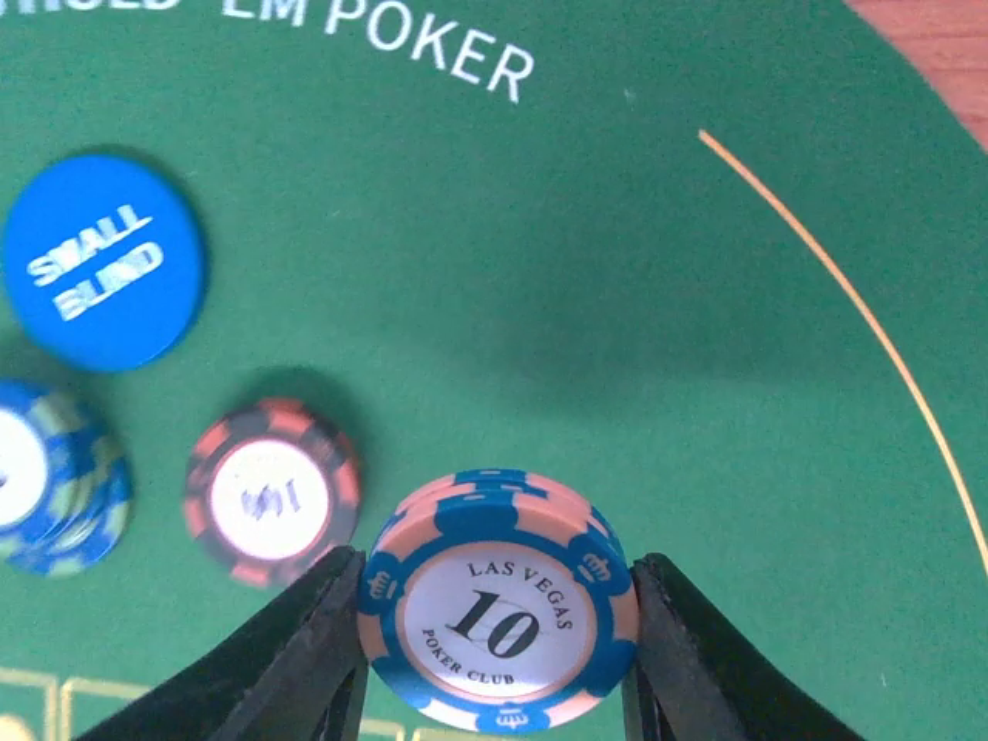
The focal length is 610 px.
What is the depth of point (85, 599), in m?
0.149
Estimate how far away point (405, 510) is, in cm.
8.6
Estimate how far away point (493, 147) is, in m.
0.130
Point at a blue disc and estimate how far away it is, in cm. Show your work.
Location: (102, 260)
Opposite edges: (104, 156), (104, 371)
Span in the image = 371 - 156 = 215 px
Actual span: about 4.8 cm
Depth = focal length * actual span / span in the image = 610 * 4.8 / 215 = 13.6 cm
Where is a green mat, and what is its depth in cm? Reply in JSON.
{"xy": [649, 263], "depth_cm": 13.0}
